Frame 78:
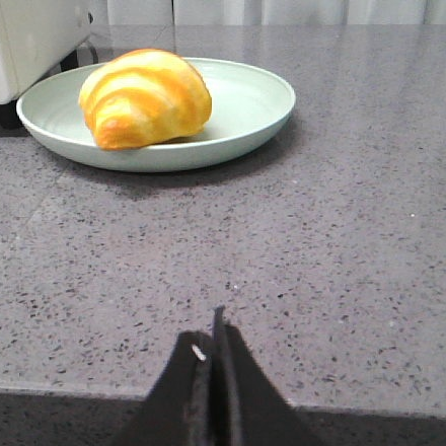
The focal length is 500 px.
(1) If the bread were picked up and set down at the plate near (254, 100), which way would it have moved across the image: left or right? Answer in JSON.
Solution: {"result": "right"}
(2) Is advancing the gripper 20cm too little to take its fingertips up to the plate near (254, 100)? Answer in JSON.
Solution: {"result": true}
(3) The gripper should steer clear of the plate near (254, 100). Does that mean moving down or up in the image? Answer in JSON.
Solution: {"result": "down"}
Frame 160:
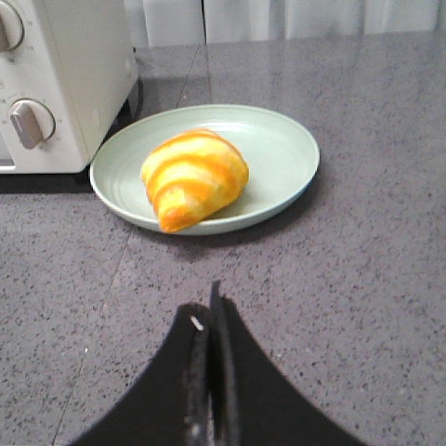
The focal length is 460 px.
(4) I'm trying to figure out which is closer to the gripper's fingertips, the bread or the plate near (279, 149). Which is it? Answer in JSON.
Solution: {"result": "bread"}
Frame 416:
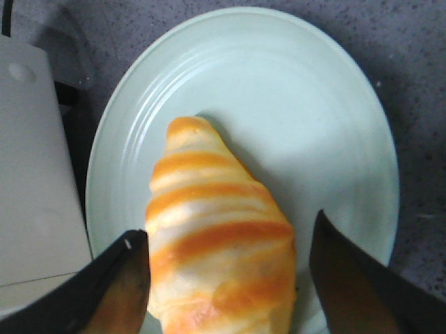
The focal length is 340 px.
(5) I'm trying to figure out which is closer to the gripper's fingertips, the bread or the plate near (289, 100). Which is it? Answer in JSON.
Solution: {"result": "bread"}
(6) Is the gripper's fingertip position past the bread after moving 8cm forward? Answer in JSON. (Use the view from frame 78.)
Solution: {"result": false}
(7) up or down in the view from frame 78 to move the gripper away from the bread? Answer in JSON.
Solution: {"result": "down"}
